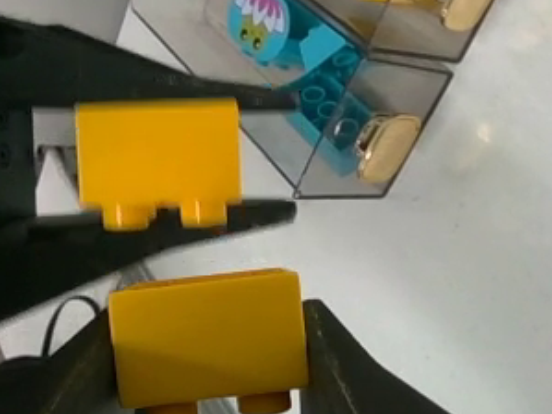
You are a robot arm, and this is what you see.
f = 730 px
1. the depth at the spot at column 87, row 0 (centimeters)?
68.6 centimeters, roughly.
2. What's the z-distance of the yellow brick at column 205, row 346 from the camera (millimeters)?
117 millimeters, roughly.
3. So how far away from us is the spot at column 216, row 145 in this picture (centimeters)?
Approximately 14.2 centimeters.
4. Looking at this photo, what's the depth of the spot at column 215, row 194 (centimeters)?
It's roughly 14.1 centimeters from the lens.
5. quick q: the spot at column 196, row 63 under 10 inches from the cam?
No.
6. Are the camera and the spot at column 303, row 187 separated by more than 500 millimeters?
No.
